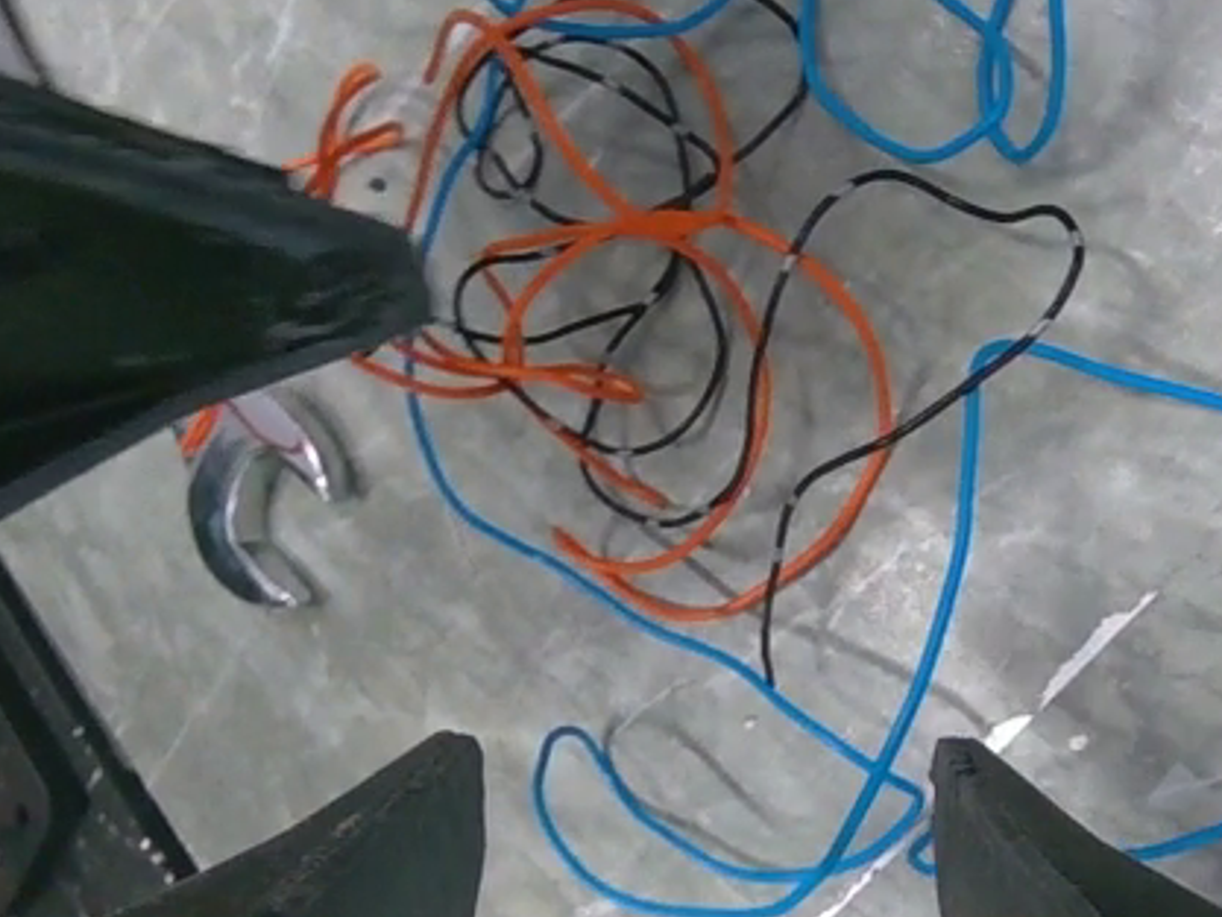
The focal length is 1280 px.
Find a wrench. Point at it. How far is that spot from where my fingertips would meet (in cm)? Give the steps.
Where the fingertips would meet: pixel (700, 763), depth ≈ 14.9 cm
Wrench: pixel (273, 435), depth ≈ 27.7 cm
Ahead = object depth - fingertip depth = 27.7 - 14.9 = 12.8 cm
Right of the fingertips ≈ -9.8 cm
Down from the fingertips ≈ -5.5 cm
Total distance = √(ahead² + right² + down²) = √(12.8² + (-9.8)² + (-5.5)²) = 17.0 cm
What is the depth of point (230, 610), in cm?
30.1
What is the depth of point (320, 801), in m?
0.290
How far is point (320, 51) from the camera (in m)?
0.266
